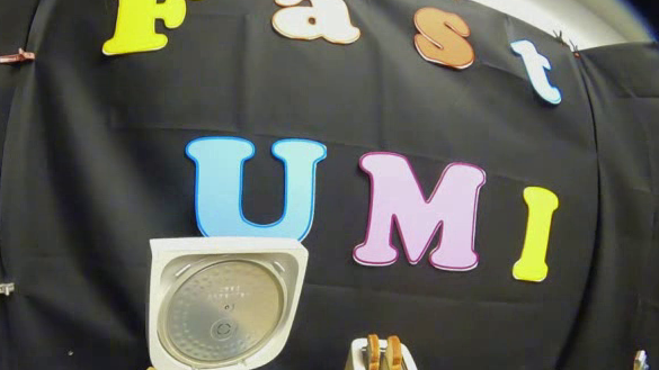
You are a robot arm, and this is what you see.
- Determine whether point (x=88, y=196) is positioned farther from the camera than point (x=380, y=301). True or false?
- False.
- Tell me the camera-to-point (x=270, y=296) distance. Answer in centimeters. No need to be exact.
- ~52 cm.
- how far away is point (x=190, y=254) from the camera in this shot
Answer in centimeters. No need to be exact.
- ~42 cm.
